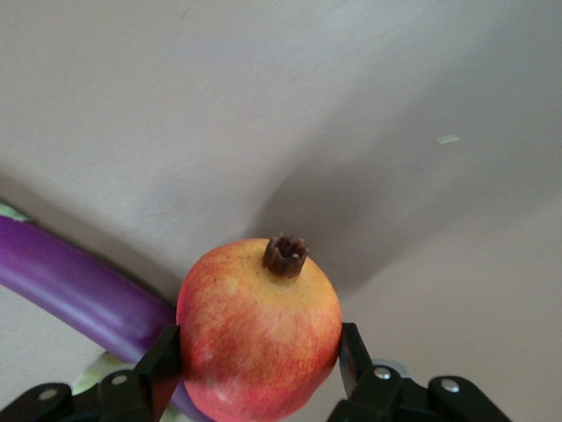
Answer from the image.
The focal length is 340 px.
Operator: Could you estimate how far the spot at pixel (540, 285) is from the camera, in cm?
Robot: 19.6 cm
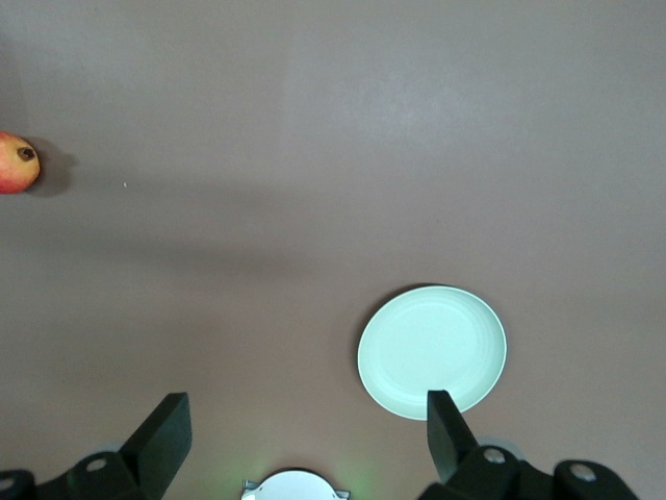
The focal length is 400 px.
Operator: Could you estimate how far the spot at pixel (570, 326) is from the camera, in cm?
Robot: 61.8 cm
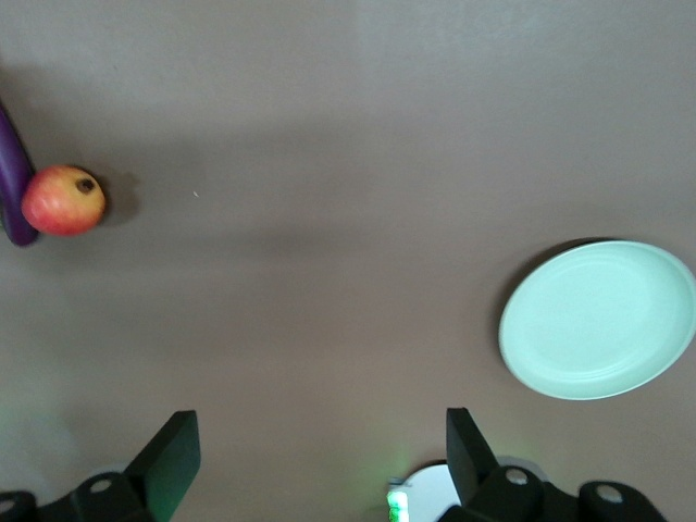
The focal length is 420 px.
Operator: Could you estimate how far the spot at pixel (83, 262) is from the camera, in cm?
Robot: 54.4 cm
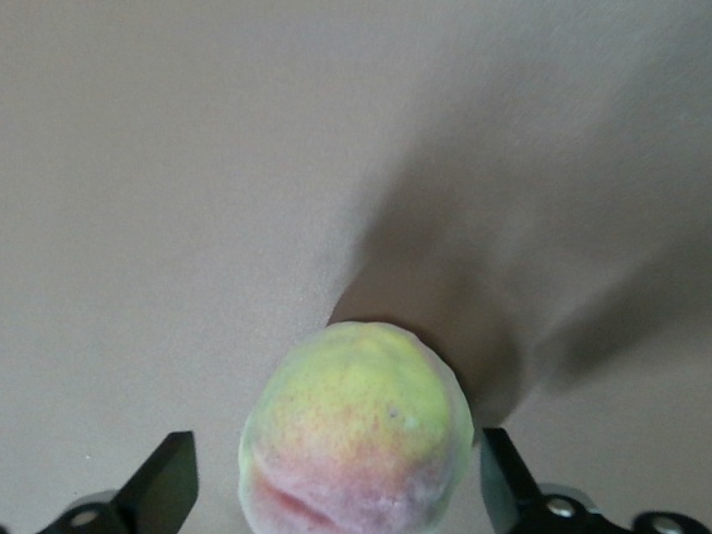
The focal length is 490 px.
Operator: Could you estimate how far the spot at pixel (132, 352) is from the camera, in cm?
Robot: 23.9 cm
